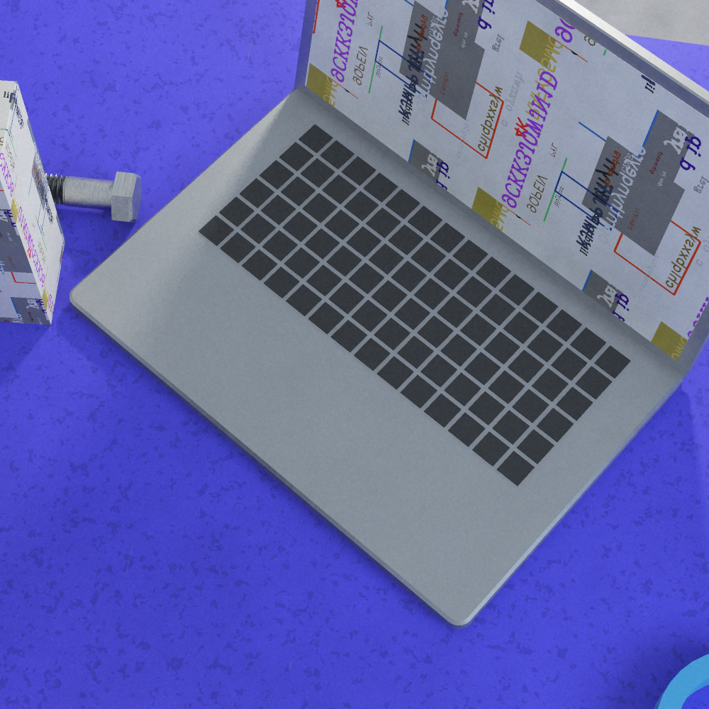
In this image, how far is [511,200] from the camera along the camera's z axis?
98.3 centimetres

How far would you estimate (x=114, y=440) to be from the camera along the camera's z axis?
96.4 cm

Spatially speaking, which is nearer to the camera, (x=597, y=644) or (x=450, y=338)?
(x=597, y=644)

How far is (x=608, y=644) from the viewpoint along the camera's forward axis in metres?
0.910

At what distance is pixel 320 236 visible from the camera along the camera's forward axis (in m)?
1.015

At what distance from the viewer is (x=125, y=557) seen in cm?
93.1

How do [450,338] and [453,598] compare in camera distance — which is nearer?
[453,598]

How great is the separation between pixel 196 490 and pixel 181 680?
11.5cm

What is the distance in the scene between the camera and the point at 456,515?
932 mm

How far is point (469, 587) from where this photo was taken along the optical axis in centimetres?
91.2

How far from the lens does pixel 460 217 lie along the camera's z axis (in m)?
1.023

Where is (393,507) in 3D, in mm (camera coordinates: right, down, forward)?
(23, 90, 934)

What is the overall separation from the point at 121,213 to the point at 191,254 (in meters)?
0.052

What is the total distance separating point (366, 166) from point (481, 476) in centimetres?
22.8

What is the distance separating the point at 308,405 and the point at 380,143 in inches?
7.57

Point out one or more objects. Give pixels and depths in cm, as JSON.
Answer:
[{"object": "bolt", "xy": [100, 193], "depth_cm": 101.4}]

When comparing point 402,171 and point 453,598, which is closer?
point 453,598

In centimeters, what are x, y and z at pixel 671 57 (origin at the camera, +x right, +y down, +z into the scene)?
(21.9, -20.5, 109.6)
